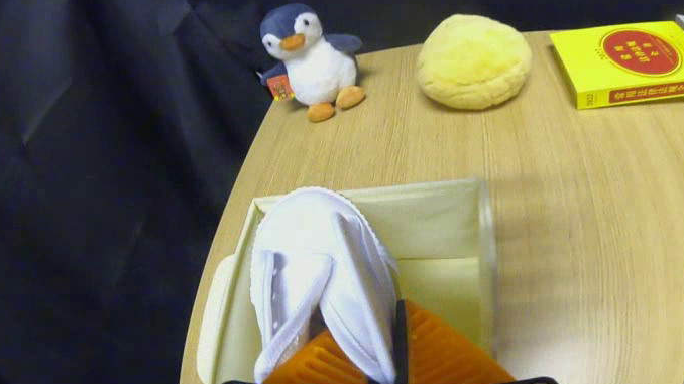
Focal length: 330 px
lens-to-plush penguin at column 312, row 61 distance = 48.1 cm
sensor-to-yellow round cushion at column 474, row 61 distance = 35.9 cm
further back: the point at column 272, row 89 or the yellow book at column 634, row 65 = the point at column 272, row 89
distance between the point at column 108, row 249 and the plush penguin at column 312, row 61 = 63.4 cm
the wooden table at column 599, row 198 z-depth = 29.6 cm
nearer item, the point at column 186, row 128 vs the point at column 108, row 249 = the point at column 108, row 249
